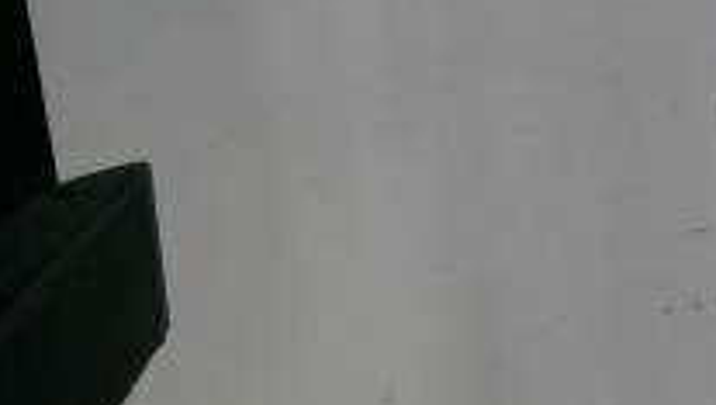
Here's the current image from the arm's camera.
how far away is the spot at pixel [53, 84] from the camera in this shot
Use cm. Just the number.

27.4

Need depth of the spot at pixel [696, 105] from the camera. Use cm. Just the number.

26.0

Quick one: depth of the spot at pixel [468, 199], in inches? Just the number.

10.6

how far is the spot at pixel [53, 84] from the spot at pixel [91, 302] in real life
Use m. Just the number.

0.213

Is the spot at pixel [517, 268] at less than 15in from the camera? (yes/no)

yes

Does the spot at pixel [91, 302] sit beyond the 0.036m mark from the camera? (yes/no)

yes

